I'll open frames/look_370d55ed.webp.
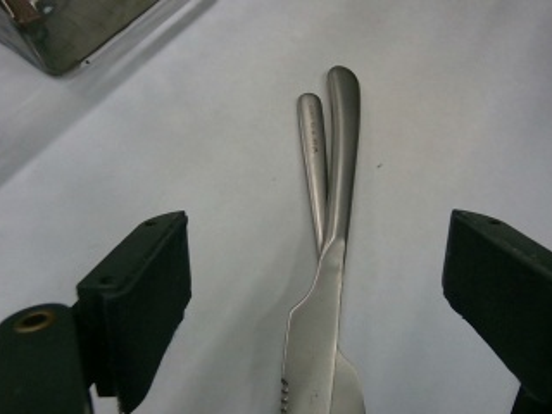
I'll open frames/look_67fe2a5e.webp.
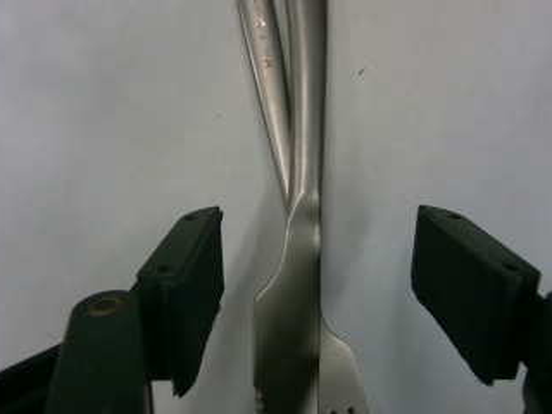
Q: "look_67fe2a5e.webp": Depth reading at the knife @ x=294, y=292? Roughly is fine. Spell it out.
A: Five inches
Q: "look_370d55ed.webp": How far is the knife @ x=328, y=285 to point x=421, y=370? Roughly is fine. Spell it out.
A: Two inches
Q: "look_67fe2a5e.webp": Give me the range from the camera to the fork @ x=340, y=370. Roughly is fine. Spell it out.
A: Five inches
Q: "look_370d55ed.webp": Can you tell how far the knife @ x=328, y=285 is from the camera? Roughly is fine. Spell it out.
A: Six inches
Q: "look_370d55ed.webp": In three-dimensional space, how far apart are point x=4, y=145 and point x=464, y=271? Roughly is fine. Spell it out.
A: Eight inches
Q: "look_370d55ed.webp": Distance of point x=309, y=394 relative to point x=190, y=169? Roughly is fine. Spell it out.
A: Four inches
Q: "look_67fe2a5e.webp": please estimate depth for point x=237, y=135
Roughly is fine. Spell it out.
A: Five inches
